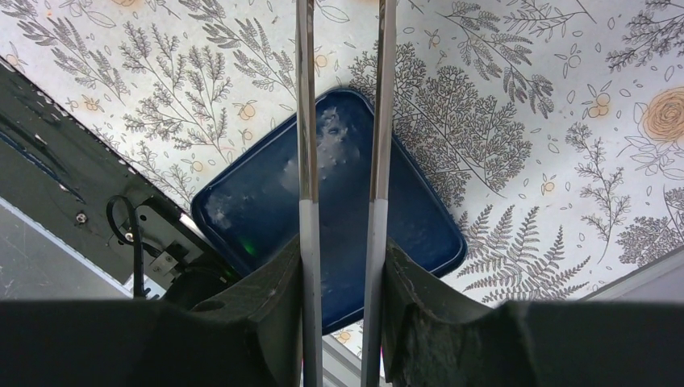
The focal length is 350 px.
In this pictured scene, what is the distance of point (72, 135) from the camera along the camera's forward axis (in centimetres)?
29.2

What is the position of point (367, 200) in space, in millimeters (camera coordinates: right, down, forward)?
(19, 2, 295)

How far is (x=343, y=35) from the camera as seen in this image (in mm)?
245

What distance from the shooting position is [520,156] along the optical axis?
0.27 meters

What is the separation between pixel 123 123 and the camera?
0.936 ft

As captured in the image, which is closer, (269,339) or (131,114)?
(269,339)

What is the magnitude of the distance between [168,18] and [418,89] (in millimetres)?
187

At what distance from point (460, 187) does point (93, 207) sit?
0.33 metres

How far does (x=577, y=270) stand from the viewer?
1.013ft

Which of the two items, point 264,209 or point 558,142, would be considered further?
point 264,209

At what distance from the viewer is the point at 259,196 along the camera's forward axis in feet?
1.00

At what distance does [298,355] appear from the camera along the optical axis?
0.12 meters

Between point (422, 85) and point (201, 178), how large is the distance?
19.7cm

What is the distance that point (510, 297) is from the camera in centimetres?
32.6

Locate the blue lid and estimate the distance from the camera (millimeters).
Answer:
(419, 218), 297 millimeters

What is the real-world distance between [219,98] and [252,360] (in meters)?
0.25

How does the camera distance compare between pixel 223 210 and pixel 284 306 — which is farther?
pixel 223 210

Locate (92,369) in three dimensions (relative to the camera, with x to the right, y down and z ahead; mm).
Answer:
(-22, 15, 31)
